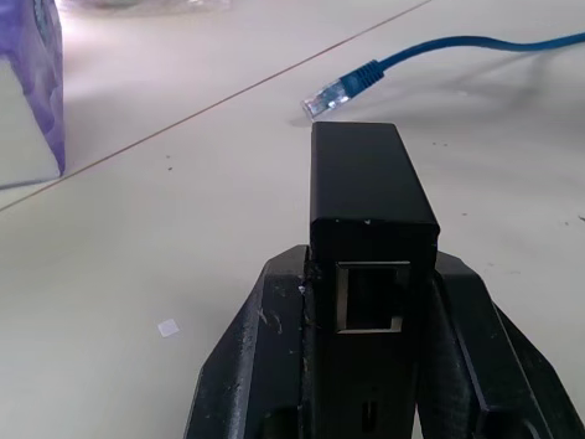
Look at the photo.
Who's closer to the camera, the spot at pixel [97, 179] or the spot at [369, 189]? -> Between the spot at pixel [97, 179] and the spot at [369, 189], the one closer to the camera is the spot at [369, 189].
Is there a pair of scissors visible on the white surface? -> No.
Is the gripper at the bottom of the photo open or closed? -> It appears closed.
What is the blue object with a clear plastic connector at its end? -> An Ethernet cable.
